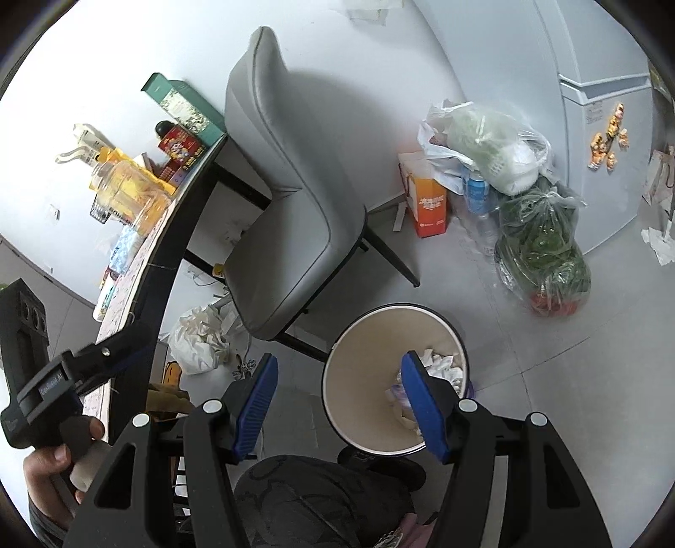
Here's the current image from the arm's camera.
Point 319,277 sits 57.4 cm from the camera.
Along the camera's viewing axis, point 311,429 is 86.8 cm out.
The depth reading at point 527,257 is 50.7 cm.
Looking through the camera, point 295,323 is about 111.8 cm away.
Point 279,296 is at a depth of 57.4 cm.
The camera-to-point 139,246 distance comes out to 51.4 cm.
